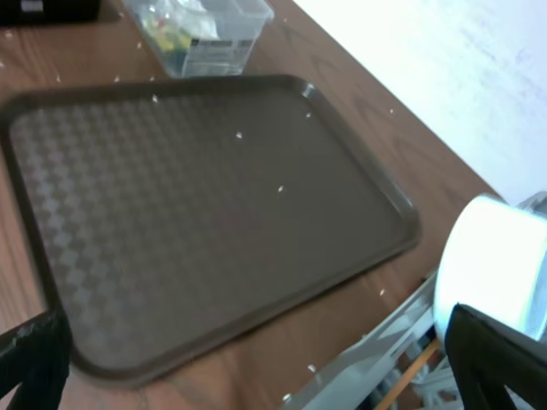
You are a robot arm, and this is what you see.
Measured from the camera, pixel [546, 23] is 0.487 m away.
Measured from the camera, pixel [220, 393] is 0.274 m away.
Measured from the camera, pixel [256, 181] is 0.411 m away.
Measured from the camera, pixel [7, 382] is 0.068 m away.
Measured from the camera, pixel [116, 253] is 0.303 m away.
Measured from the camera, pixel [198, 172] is 0.386 m away.
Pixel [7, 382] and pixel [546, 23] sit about 0.641 m from each other.
